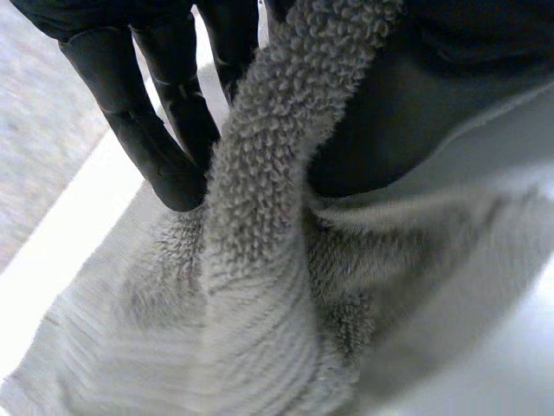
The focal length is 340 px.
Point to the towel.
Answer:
(269, 217)

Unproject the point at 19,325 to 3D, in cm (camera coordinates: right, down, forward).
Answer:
(-25.7, 11.4, 33.6)

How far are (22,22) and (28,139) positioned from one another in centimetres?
15.2

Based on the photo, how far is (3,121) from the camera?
0.45 meters

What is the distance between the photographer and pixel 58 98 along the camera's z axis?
0.49m

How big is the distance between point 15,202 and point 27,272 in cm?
12.9

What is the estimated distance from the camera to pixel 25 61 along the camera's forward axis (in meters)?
0.46

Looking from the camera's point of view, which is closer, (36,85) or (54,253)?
(54,253)

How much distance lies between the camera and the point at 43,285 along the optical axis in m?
0.35

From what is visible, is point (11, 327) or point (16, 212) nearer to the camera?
point (11, 327)

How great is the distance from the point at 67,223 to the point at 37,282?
80mm

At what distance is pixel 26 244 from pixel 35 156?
127 millimetres

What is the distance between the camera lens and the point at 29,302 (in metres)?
0.35

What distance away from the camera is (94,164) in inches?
19.10

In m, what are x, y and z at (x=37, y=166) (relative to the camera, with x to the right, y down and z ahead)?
(-0.347, -0.064, 0.487)

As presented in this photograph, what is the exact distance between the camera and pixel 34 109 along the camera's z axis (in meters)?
0.47

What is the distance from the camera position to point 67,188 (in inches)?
20.17
